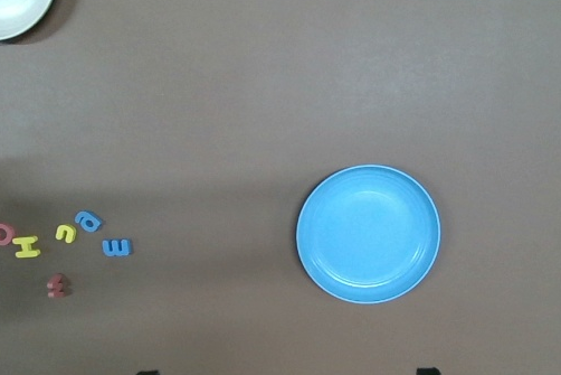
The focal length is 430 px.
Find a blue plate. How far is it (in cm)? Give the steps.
Pixel: (369, 224)
Edge pixels: (296, 233), (439, 233)
Apparent span = 439 - 296 = 143 px
Physical span ≈ 19.7 cm
Depth = focal length · physical span / apparent span = 430 · 19.7 / 143 = 59.2 cm
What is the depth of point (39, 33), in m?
0.56
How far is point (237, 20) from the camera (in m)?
0.56
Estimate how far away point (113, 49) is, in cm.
56.5
